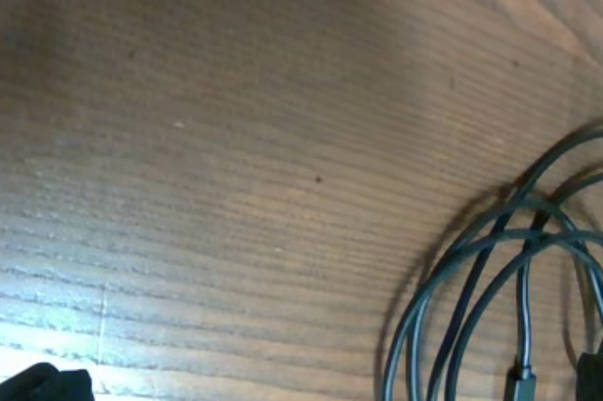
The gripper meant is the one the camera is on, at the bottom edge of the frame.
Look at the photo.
How far forward, along the gripper's axis, is the plug located at <520, 390> from the tips of the jaws, in m? Round it. Digits only. 0.13
Relative to where the hand is now, is the plug located at <520, 390> left or right? right
To aim the TCP right at the plug located at <520, 390>, is that up or down in the image? down
